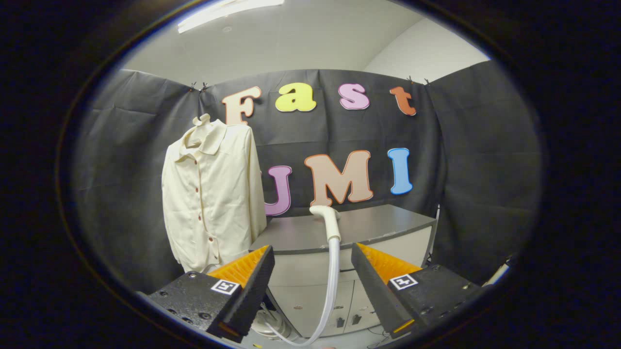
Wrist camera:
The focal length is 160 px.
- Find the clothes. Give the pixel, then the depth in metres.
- column 211, row 194, 0.392 meters
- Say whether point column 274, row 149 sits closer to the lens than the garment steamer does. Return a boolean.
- False
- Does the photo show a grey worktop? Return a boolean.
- True
